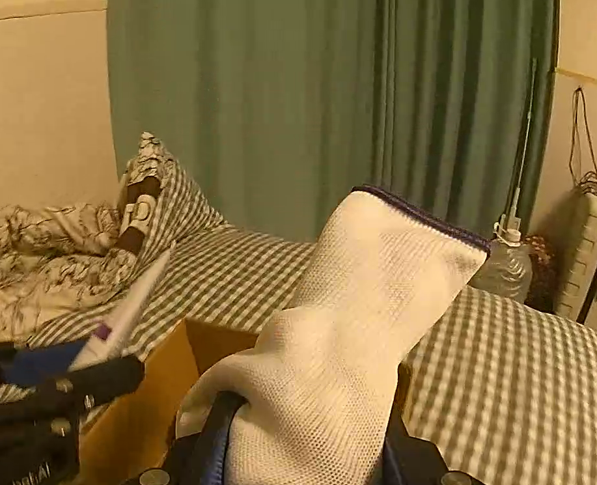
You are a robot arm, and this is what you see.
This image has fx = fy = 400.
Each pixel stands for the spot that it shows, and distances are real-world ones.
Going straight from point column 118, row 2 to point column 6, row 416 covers 0.90 meters.
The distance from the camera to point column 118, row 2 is 0.71 meters.
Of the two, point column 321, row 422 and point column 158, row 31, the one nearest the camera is point column 321, row 422.
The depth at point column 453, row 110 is 1.92 meters.
